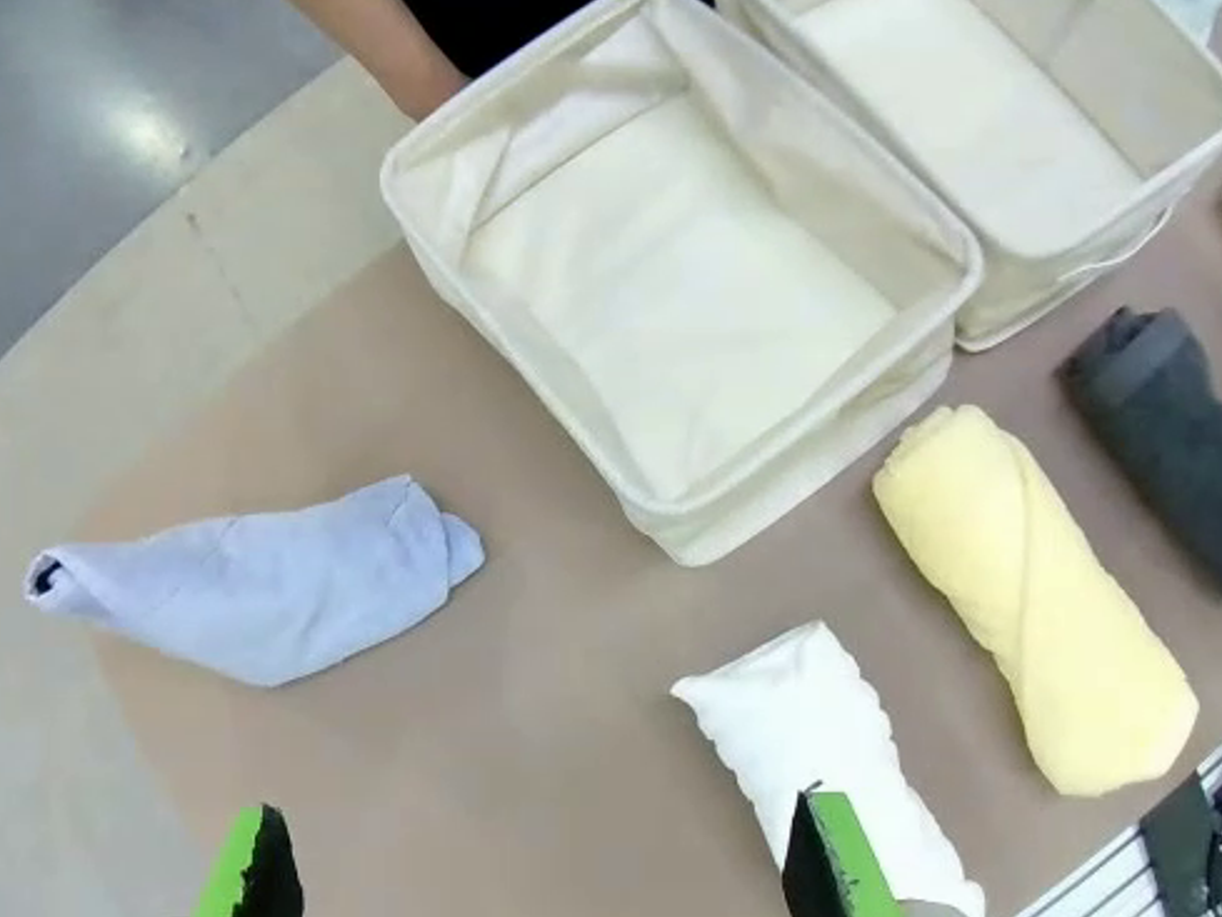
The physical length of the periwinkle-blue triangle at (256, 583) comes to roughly 22.5 cm.
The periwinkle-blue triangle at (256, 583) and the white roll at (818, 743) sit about 31.5 cm from each other.
